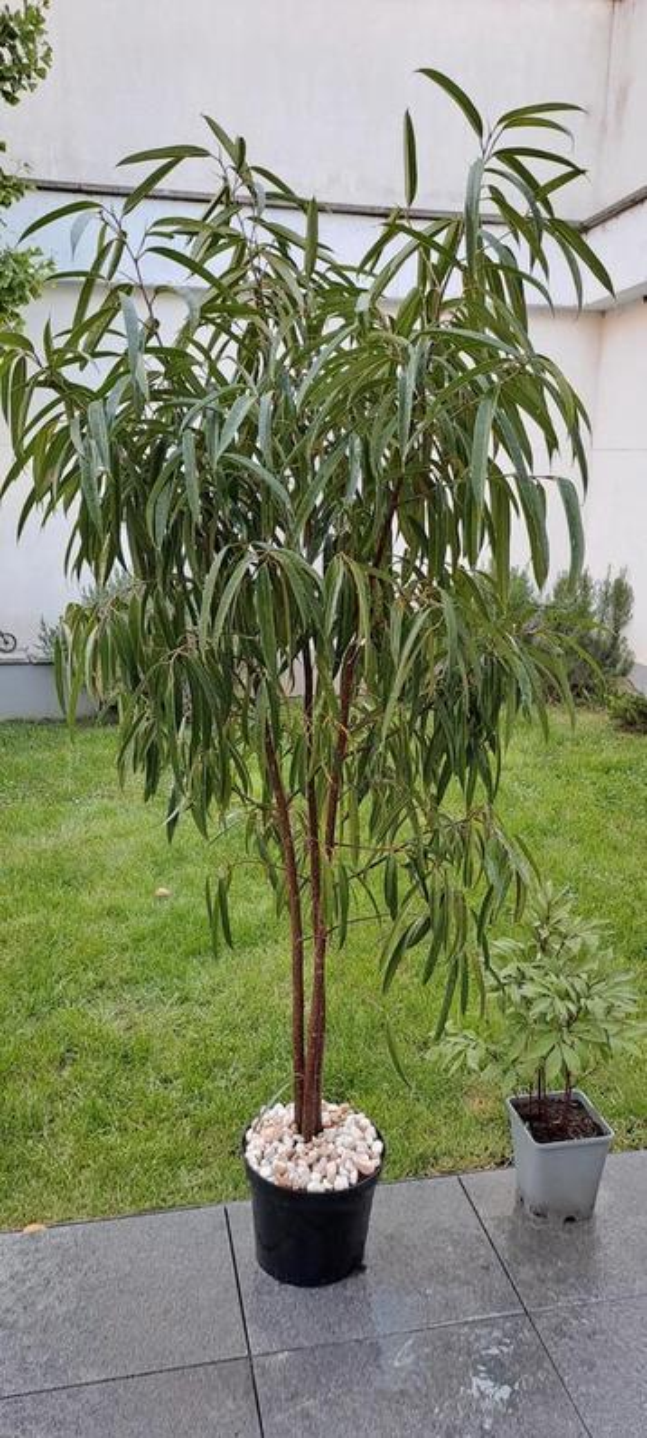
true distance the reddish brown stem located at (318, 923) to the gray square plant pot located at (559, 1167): 2 feet
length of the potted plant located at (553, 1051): 2 feet
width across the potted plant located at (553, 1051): 1 foot
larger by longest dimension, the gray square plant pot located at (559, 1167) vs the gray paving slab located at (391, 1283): the gray paving slab
